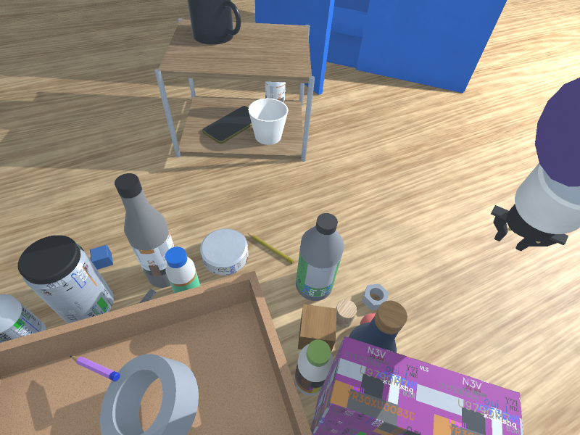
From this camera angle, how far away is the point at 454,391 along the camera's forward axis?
1.084ft

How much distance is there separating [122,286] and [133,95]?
602 millimetres

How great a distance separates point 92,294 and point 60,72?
2.728 feet

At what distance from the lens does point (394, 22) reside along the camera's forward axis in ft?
3.309

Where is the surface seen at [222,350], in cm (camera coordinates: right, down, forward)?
(-10.5, 20.8, 56.5)

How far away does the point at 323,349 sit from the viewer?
0.458 metres

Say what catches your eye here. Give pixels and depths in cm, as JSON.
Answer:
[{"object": "pencil", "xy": [96, 367], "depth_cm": 48.6}, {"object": "bottle", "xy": [313, 367], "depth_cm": 46.1}, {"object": "cup", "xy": [268, 112], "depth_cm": 88.0}, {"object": "mug", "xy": [213, 20], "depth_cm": 72.8}]

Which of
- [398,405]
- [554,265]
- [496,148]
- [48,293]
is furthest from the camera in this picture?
[496,148]

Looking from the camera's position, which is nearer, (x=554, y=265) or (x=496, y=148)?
(x=554, y=265)

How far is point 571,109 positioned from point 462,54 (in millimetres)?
845

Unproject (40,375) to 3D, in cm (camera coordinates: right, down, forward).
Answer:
(-36.4, 23.0, 52.9)

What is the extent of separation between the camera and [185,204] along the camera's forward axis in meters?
0.756

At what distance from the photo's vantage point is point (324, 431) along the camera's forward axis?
408mm

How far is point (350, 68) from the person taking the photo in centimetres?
115.2

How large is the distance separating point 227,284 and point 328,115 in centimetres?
60.4

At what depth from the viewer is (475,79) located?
1149mm

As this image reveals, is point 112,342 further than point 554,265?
No

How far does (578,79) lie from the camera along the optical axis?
0.940 ft
